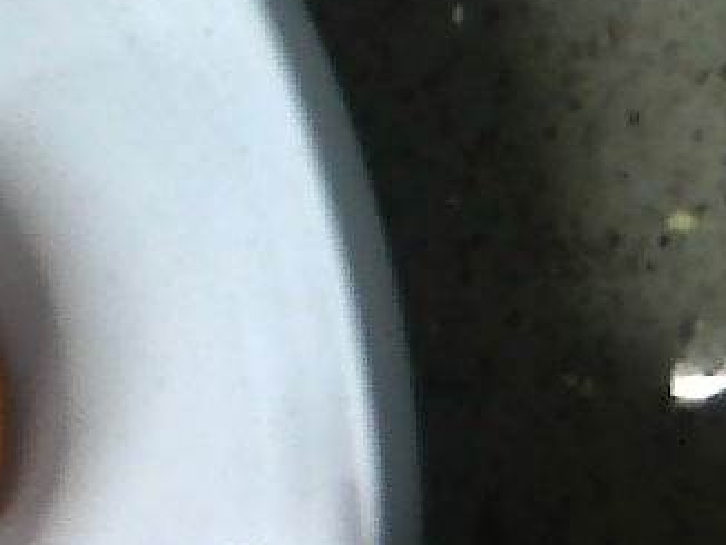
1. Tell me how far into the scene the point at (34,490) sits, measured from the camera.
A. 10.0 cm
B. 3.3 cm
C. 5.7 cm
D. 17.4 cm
D
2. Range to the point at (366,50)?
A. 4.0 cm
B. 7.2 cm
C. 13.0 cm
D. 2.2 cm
C
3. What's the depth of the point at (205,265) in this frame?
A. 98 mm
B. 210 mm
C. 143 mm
C
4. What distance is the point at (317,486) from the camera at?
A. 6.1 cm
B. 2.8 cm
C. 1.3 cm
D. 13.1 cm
D
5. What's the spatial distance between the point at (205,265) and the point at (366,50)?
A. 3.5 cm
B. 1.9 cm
A
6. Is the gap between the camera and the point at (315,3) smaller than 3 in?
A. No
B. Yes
A
